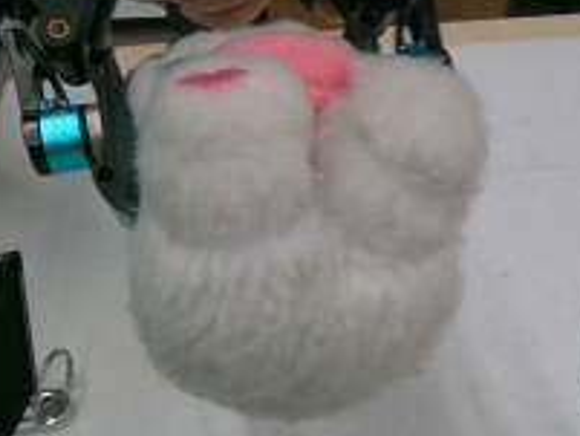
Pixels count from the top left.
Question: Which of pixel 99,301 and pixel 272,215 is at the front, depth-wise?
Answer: Pixel 272,215

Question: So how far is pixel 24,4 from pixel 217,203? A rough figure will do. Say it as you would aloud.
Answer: Four inches

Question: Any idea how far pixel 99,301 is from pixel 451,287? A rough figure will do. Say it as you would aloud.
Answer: Eleven inches

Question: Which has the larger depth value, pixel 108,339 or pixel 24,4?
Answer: Pixel 108,339

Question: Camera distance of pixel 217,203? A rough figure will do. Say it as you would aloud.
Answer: Three inches

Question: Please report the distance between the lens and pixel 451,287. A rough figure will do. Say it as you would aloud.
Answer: Three inches

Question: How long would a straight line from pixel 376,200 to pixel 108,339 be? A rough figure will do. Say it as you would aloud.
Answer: Ten inches

